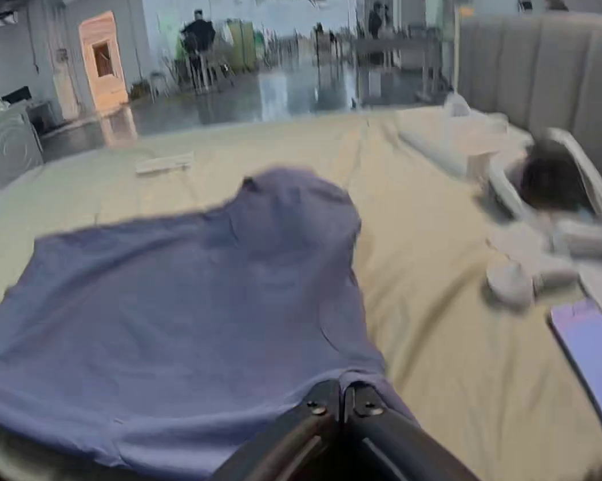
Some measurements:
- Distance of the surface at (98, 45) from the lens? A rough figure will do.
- 5.60 m.
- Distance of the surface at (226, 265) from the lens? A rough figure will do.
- 0.44 m.
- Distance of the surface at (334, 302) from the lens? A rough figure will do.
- 0.35 m.
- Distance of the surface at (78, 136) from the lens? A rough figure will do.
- 4.45 m.
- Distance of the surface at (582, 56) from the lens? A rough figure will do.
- 0.37 m.
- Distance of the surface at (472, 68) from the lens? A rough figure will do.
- 0.82 m.
